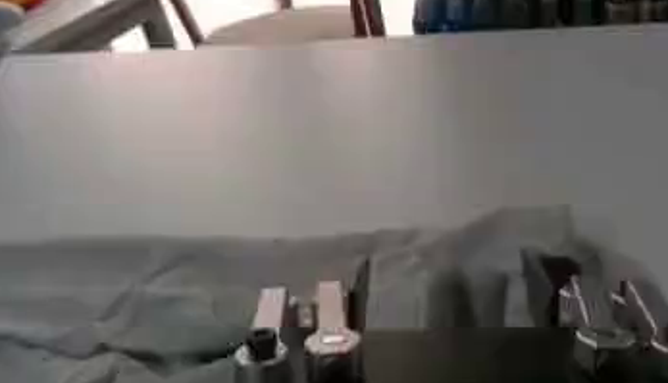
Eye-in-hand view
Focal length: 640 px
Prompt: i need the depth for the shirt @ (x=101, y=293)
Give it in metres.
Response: Approx. 0.437 m.

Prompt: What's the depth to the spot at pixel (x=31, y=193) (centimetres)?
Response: Approx. 57.9 cm.

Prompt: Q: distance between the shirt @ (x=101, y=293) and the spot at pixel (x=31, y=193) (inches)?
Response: Approx. 7.4 in.

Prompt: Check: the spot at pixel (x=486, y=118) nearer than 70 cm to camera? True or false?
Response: True.

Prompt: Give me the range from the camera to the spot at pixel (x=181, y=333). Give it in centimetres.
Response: Approx. 38.2 cm.

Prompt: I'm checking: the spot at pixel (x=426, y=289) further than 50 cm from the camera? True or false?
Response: False.

